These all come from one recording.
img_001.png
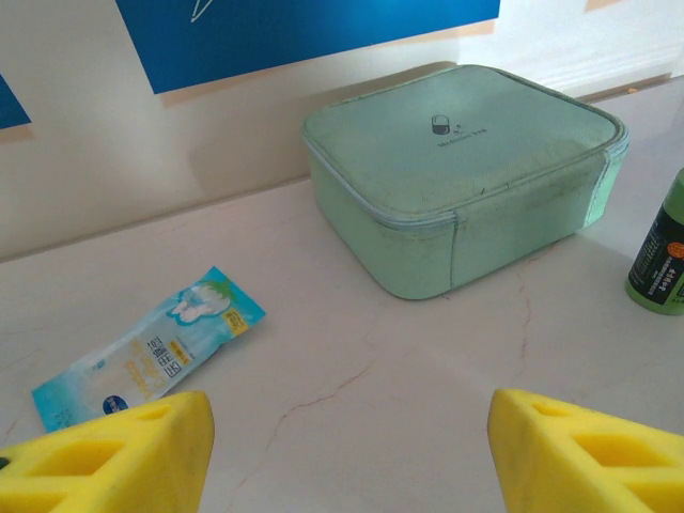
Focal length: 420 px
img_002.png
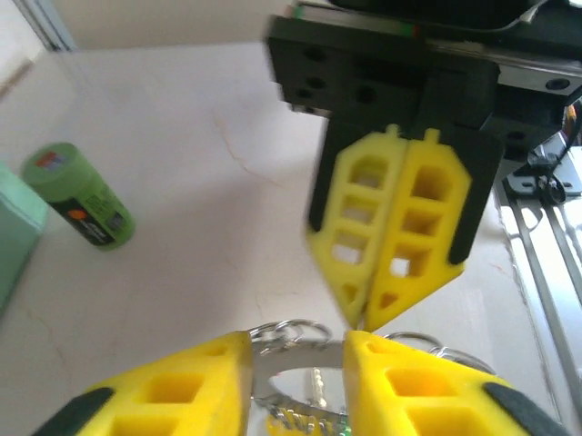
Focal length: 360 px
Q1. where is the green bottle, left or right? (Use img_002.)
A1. left

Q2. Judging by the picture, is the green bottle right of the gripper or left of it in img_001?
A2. right

